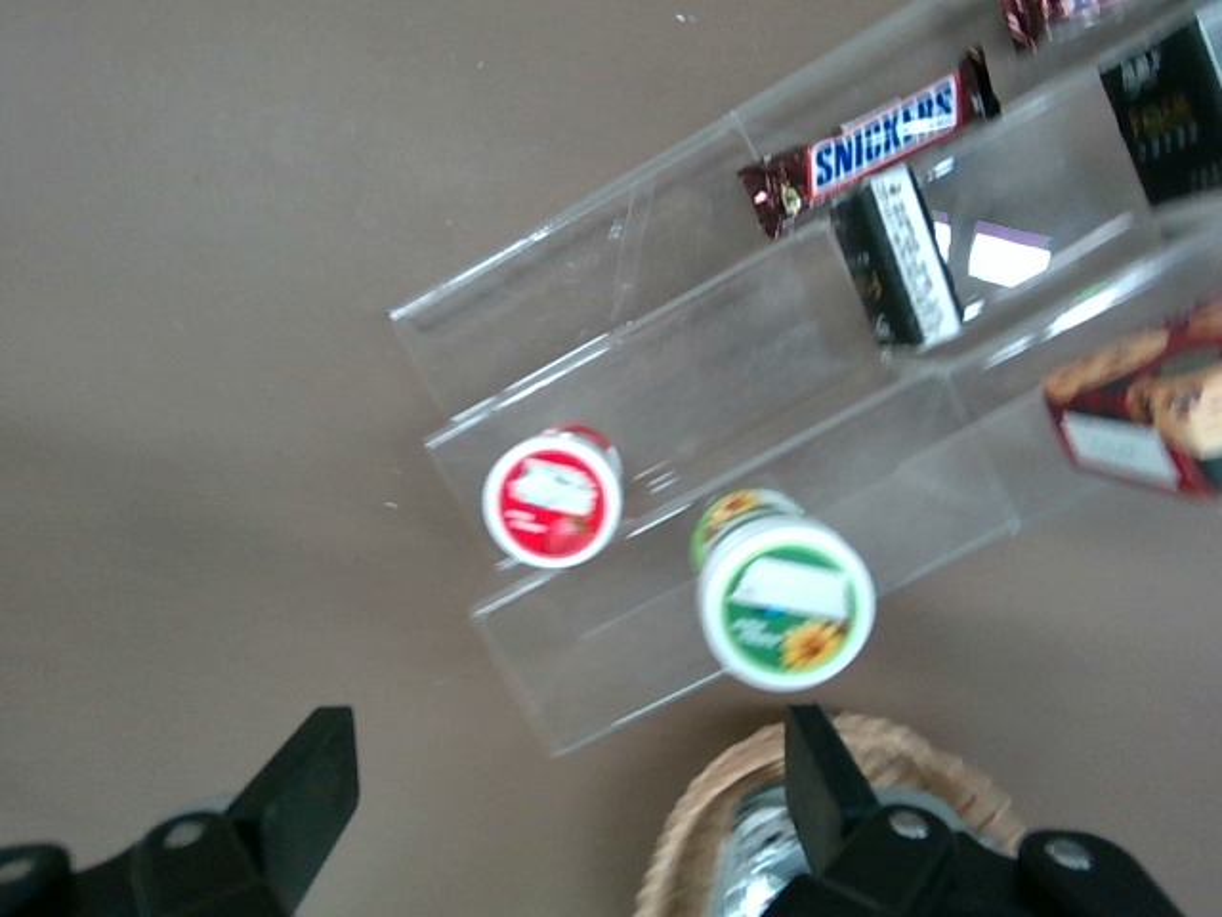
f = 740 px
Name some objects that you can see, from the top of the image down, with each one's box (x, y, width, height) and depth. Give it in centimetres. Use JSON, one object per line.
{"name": "clear acrylic display stand", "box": [391, 0, 831, 753], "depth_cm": 45.6}
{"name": "chocolate bar", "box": [739, 48, 262, 189], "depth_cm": 40.5}
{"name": "red cookie box", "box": [1043, 298, 179, 201], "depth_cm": 24.3}
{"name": "wicker basket", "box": [636, 713, 389, 204], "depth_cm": 45.4}
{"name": "silver foil package", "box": [706, 785, 104, 132], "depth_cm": 42.1}

